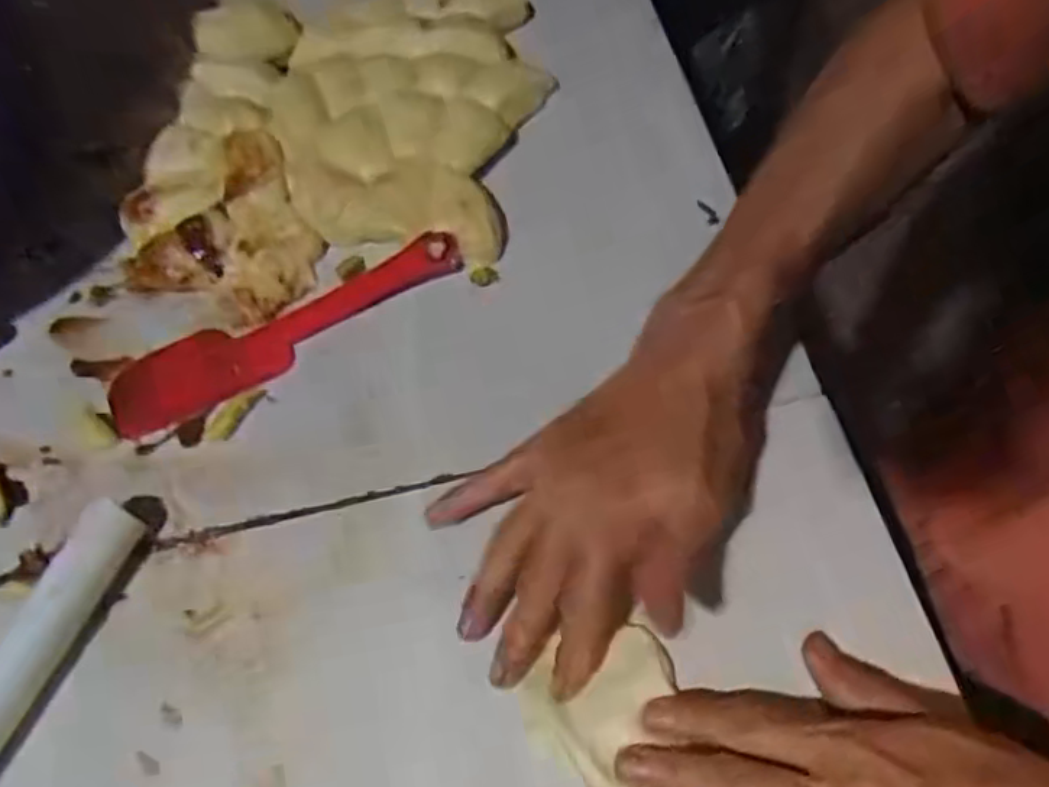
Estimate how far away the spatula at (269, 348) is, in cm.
46.9
